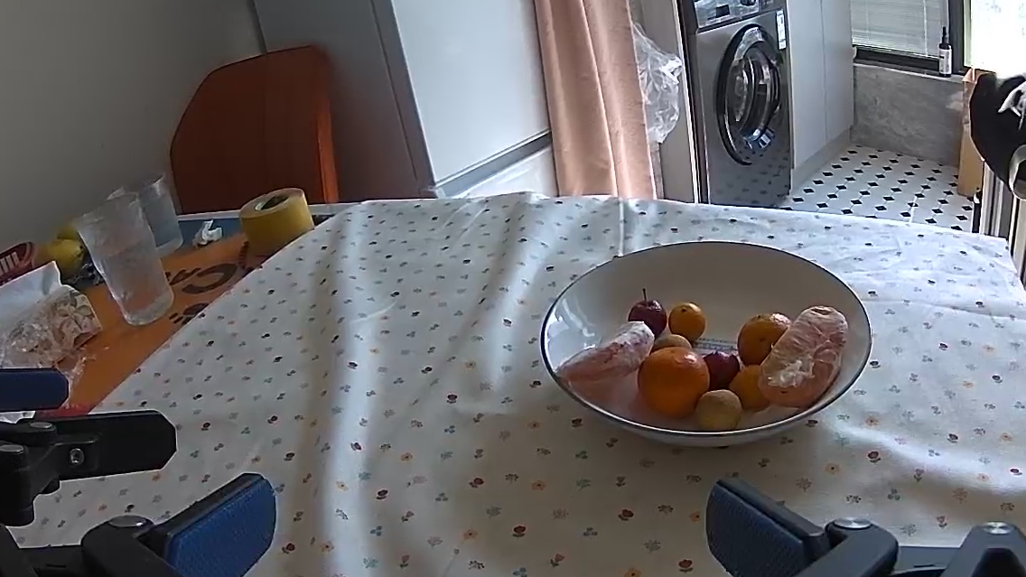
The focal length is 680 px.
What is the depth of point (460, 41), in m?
1.208
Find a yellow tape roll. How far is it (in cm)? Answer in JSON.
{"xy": [275, 218], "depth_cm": 72.5}
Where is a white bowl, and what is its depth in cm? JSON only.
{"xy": [736, 283], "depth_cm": 46.3}
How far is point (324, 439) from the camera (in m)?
0.424
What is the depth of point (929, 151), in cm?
232.7
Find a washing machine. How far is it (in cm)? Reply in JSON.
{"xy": [736, 34], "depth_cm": 176.1}
